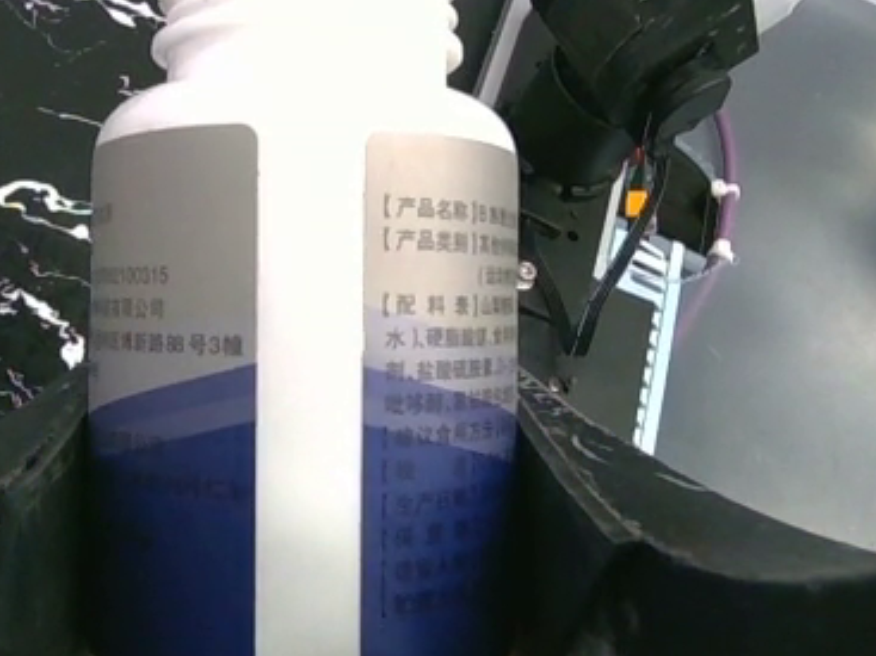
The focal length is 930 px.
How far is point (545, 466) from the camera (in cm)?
9.4
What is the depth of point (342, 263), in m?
0.092
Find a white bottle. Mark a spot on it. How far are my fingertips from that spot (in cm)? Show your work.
Where the fingertips would meet: at (301, 365), depth ≈ 14.9 cm
White bottle: at (301, 401), depth ≈ 9.0 cm
Forward = object depth - fingertip depth = 9.0 - 14.9 = -5.9 cm
Right of the fingertips ≈ 0.1 cm
Down from the fingertips ≈ -0.4 cm
Straight-line distance = √(forward² + right² + down²) = √((-5.9)² + 0.1² + (-0.4)²) = 5.9 cm
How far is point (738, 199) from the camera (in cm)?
50.9
